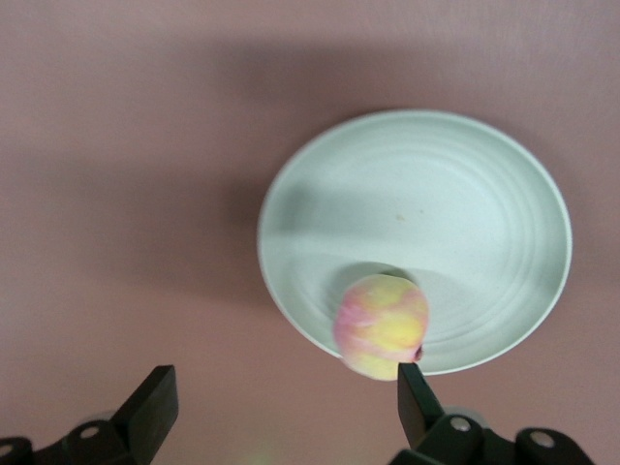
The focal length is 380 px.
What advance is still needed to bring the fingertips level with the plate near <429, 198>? 4.4 inches
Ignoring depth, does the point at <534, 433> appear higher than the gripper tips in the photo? no
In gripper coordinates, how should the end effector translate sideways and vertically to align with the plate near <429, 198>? 3.7 inches to the right; 2.9 inches up
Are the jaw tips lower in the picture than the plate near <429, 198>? yes
